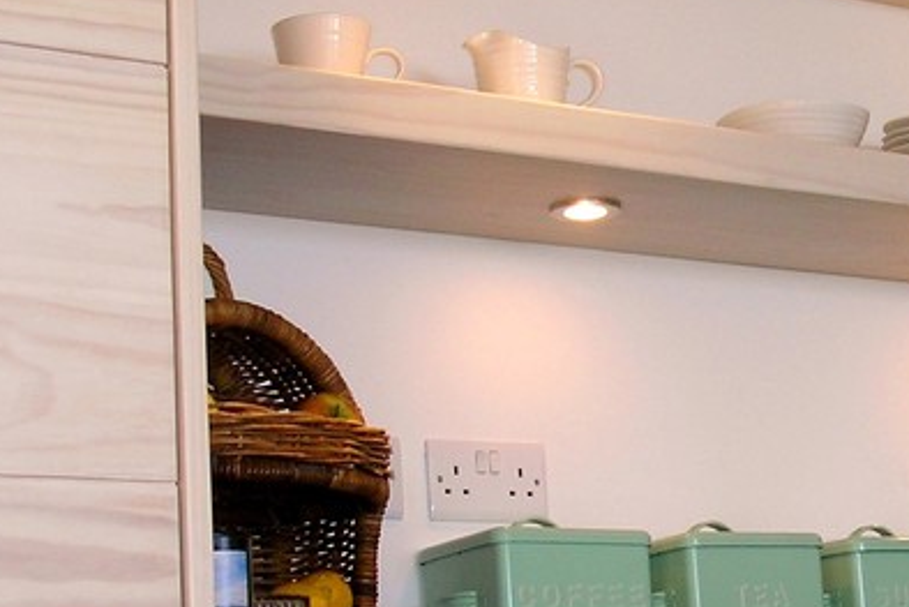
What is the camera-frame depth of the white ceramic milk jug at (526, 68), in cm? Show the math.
Edge pixels: (468, 56), (605, 84)
Real size across the line of sight ≈ 16.0 cm
Size in the image = sqrt((605 - 468)^2 + (84 - 56)^2) = 140 px
Focal length ≈ 2180 px
Distance = focal length * real size / size in the image = 2180 * 16.0 / 140 = 249.1 cm
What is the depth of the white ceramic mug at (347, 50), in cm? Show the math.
Edge pixels: (272, 43), (404, 59)
Real size across the line of sight ≈ 14.4 cm
Size in the image = sqrt((404 - 272)^2 + (59 - 43)^2) = 133 px
Distance = focal length * real size / size in the image = 2180 * 14.4 / 133 = 236.0 cm
